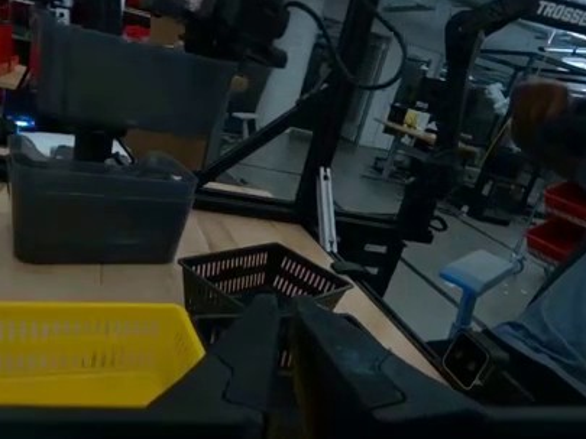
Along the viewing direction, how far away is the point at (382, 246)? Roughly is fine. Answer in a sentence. I'd say 835 millimeters.
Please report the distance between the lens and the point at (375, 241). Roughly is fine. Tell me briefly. Somewhere near 829 millimeters.
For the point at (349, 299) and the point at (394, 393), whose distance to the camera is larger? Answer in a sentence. It would be the point at (349, 299).
